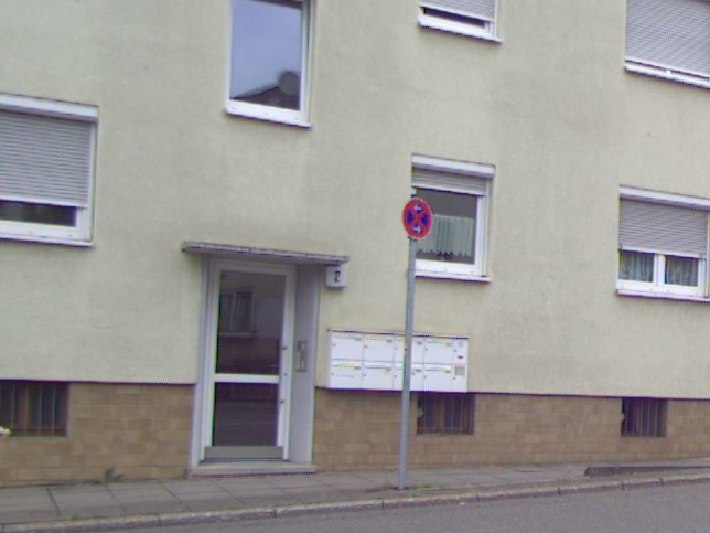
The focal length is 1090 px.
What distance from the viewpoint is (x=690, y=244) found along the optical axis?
585 inches

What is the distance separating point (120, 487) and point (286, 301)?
3031 millimetres

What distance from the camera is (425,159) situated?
13.6 metres

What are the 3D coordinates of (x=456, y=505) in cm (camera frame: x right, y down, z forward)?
(93, 214, 1012)

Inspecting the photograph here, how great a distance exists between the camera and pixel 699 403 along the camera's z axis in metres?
14.6

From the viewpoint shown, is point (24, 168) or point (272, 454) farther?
point (272, 454)

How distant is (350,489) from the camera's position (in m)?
10.8

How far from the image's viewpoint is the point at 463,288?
13577 mm

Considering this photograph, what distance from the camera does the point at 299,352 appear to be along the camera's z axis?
1301 centimetres

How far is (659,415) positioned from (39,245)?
25.9ft

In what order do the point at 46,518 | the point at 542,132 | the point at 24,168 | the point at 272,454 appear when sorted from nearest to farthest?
1. the point at 46,518
2. the point at 24,168
3. the point at 272,454
4. the point at 542,132

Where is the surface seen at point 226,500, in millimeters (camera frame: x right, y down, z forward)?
(-1104, 2023, 10221)

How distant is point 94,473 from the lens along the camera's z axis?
12.0 m

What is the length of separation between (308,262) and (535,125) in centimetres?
343

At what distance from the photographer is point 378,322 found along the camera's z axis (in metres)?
13.1

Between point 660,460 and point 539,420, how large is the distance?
6.45 ft

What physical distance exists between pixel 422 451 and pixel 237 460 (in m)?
2.22

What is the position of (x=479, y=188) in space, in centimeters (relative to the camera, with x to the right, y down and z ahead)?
(156, -96, 1385)

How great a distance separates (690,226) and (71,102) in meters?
7.94

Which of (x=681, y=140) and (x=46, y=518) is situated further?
(x=681, y=140)

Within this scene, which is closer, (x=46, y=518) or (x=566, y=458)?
(x=46, y=518)

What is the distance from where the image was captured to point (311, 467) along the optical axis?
12.4m

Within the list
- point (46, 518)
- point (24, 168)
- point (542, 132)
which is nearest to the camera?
point (46, 518)
